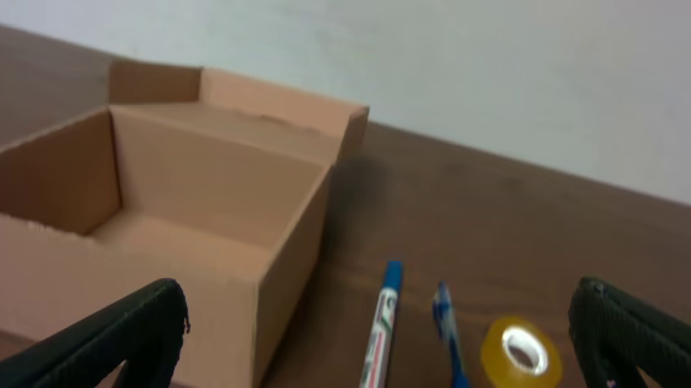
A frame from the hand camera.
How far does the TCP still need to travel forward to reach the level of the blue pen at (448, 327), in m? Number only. 0.151
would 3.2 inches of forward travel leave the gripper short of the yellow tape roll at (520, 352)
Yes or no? Yes.
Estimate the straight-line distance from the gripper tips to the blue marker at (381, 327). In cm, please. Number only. 20.6
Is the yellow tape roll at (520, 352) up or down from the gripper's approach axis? down
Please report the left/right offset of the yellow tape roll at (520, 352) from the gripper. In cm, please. right 10.8
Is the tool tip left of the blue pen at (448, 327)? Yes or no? Yes.
